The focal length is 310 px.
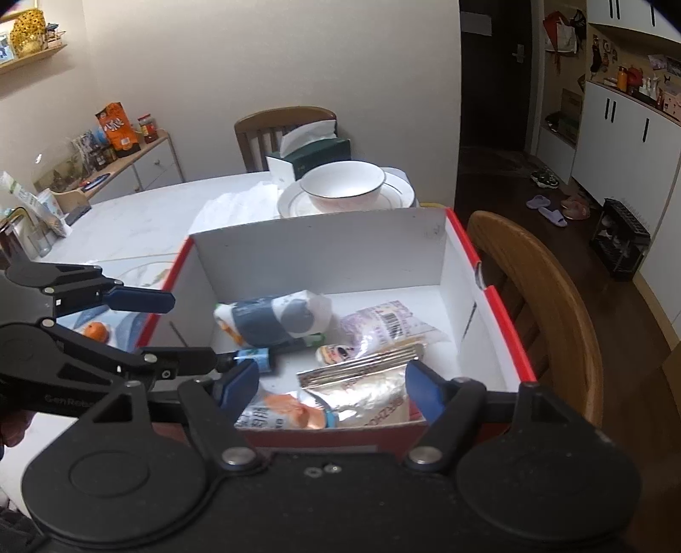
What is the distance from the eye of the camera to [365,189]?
1.421ft

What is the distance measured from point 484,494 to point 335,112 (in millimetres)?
1349

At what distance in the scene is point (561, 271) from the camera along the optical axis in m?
0.32

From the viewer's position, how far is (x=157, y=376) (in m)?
0.14

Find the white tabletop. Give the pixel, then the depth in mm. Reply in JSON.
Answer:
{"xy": [141, 226], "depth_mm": 605}

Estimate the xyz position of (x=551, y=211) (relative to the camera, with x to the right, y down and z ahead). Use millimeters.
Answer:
(1518, -553, 1768)

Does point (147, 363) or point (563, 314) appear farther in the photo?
point (563, 314)

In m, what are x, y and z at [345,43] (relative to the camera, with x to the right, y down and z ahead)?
(0.048, -0.943, 0.936)

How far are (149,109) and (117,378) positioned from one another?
5.103ft

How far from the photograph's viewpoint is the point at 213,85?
1.07 metres

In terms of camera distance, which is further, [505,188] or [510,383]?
[505,188]

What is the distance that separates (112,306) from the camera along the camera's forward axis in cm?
18.7

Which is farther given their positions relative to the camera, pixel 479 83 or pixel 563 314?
pixel 479 83

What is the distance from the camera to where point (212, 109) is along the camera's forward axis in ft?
3.78

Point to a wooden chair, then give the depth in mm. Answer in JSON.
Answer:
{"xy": [553, 298], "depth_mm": 325}

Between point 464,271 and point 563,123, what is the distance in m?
2.66

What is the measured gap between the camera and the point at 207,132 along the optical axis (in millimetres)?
1231

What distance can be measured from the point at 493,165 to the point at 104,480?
113.48 inches

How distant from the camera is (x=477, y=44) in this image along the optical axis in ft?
6.15
